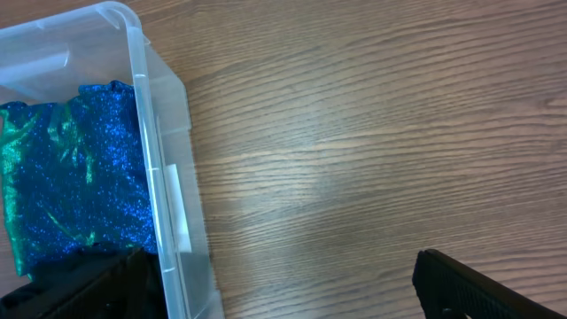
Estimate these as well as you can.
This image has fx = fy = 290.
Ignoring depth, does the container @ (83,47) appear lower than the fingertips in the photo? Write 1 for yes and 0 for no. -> 0
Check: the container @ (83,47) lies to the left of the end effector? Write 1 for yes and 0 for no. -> 1
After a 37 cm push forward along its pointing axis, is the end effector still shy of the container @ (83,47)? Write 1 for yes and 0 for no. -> 0
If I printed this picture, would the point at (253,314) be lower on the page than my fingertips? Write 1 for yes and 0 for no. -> 1
